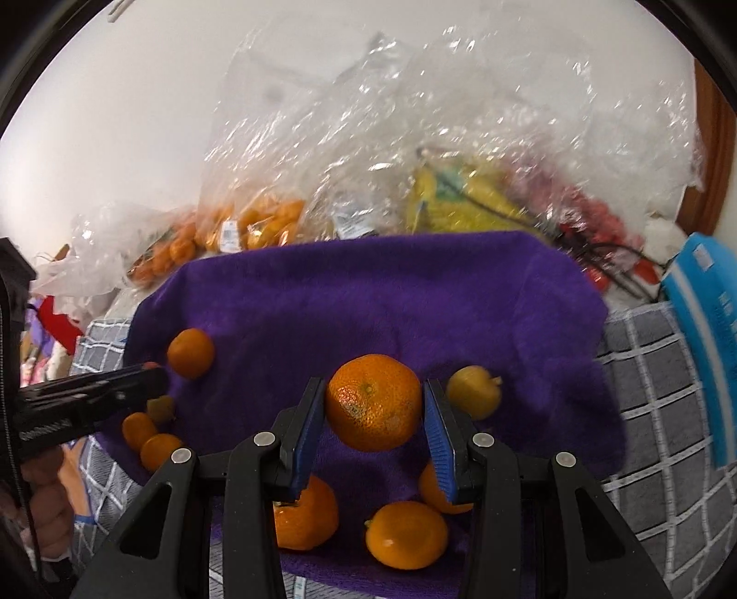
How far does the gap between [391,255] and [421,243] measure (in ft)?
0.076

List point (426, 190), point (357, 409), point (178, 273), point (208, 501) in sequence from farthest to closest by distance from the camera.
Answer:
point (178, 273) > point (426, 190) > point (357, 409) > point (208, 501)

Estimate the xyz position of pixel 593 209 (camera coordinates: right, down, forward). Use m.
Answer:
(0.184, -0.088, 0.174)

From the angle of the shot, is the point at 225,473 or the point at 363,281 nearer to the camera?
the point at 225,473

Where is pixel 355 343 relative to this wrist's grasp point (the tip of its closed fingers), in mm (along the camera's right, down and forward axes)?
(-13, -17, 55)

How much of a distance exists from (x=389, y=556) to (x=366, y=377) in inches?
3.00

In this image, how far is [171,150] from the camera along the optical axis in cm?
28.9

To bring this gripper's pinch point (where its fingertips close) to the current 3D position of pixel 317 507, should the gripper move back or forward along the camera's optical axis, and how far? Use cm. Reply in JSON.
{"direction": "back", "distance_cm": 3.4}

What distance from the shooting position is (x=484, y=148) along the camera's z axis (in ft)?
0.547

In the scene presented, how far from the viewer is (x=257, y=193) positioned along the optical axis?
0.894ft

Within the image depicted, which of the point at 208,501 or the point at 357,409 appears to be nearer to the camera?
the point at 208,501

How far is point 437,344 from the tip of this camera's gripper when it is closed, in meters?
0.058

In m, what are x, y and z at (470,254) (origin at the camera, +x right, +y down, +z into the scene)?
(0.065, -0.040, 0.181)

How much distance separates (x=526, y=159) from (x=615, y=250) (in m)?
0.104

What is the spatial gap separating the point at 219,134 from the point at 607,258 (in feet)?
1.263

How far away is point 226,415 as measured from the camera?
166mm

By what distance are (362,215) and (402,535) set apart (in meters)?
0.221

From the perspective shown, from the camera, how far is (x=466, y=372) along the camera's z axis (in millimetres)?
131

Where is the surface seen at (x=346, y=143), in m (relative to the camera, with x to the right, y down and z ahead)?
(-0.026, -0.158, 0.228)

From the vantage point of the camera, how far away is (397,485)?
0.398 feet

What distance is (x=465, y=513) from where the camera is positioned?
102 mm

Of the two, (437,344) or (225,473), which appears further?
(437,344)

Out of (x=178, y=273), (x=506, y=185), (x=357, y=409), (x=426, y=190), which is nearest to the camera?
(x=357, y=409)

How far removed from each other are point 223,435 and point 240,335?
8.4 cm

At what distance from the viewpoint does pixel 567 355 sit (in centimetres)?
11.1

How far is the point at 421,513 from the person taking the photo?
9.1 centimetres

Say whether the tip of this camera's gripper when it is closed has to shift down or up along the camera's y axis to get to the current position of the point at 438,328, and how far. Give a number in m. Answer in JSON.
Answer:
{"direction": "up", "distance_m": 0.027}
